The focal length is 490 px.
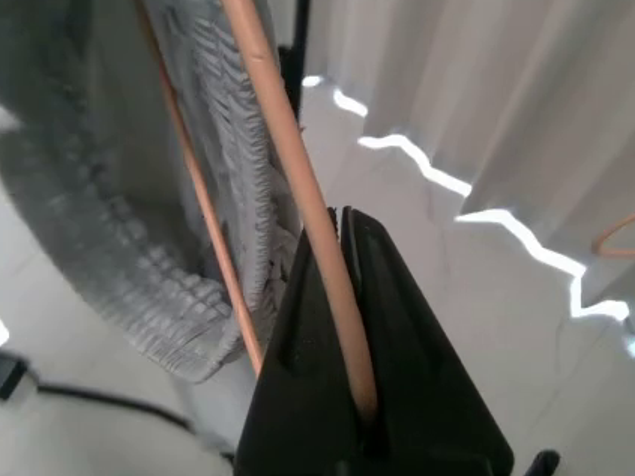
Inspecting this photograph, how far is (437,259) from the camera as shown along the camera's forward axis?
1.391 metres

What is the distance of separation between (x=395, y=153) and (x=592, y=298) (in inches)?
28.04

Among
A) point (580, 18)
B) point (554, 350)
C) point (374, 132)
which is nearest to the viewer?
point (580, 18)

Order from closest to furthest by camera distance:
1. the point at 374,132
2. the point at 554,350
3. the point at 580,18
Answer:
the point at 580,18 < the point at 554,350 < the point at 374,132

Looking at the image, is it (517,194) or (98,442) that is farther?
(517,194)

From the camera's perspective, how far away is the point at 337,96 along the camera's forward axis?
67.61 inches

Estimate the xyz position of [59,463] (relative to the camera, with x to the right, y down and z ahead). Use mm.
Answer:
(-560, 489, 1019)

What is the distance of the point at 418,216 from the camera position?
1.467 meters

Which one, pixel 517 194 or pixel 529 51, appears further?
pixel 517 194

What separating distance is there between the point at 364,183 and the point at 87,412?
98.3 cm

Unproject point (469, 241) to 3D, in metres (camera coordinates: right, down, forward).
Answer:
(0.444, 0.007, 1.436)

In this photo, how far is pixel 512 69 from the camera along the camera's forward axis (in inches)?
46.52

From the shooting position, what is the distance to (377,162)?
1.573 m

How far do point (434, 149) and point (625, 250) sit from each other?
58.4 cm

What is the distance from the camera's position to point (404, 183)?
5.031ft

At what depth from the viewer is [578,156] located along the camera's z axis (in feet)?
3.922

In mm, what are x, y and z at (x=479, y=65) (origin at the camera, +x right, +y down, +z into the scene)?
(411, -440, 1233)

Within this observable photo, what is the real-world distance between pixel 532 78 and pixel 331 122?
0.695m

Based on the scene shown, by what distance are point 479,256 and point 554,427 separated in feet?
1.575

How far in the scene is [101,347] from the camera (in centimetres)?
117.2

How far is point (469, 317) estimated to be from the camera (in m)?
1.298

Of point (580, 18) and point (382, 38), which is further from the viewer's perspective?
point (382, 38)

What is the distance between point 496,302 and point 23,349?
1222 millimetres
